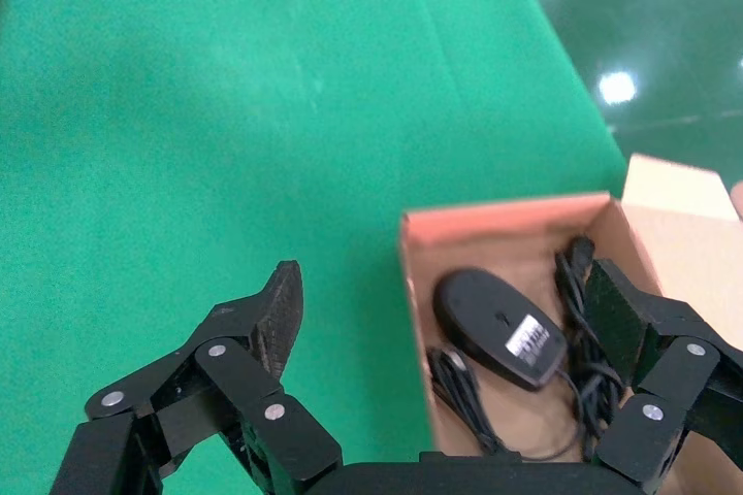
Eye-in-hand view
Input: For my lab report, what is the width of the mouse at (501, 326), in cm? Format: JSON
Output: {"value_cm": 6.3}
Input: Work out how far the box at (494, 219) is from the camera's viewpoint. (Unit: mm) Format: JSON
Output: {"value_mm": 364}
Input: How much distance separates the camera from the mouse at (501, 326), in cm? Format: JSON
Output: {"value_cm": 33.8}
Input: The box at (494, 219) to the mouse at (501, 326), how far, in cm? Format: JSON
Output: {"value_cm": 8.7}
